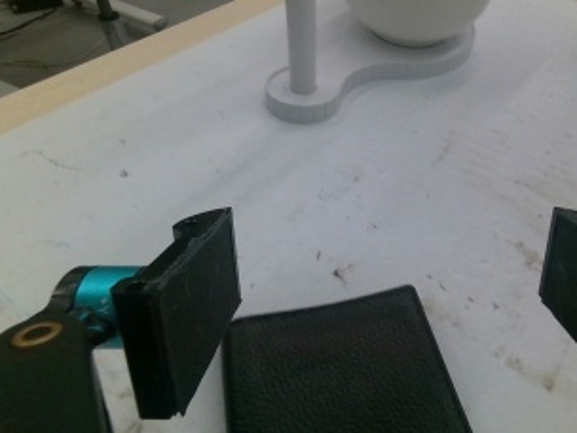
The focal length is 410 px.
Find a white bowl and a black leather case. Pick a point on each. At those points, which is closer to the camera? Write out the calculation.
White bowl: pixel (412, 23), depth ~ 33.1 cm
Black leather case: pixel (340, 386), depth ~ 17.0 cm
Comparison: 17.0 < 33.1
Answer: black leather case
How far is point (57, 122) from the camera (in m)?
0.287
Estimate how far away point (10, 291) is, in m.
0.203
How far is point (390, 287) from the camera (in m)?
0.223
